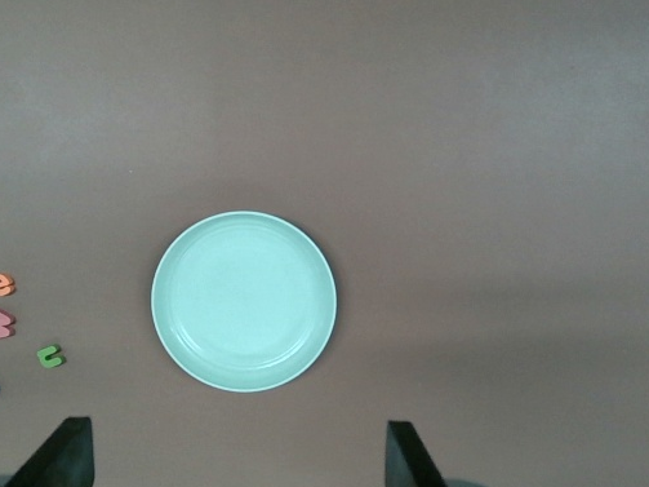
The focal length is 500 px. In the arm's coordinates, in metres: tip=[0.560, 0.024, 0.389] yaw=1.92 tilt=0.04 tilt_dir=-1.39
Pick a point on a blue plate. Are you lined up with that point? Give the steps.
Blue plate: at (243, 302)
Going straight down, the gripper lands at: (277, 266)
Error right in the image ≈ -0.038 m
Error up in the image ≈ -0.040 m
Image right, in the arm's axes = (cos(yaw), sin(yaw)) = (cos(1.92), sin(1.92)) = (-0.342, 0.940)
Image up, in the arm's axes = (-sin(yaw), cos(yaw)) = (-0.940, -0.342)
Move = error right × image right + error up × image up = -0.038 × (-0.342, 0.940) + (-0.040) × (-0.940, -0.342) = (0.051, -0.022) m
Goal = tip + move = (0.560, 0.024) + (0.051, -0.022) = (0.611, 0.002) m
Distance to move = √(0.051² + (-0.022)²) = 0.056 m
Lined up (within 0.02 m)? 0.056 ≥ 0.02, so no
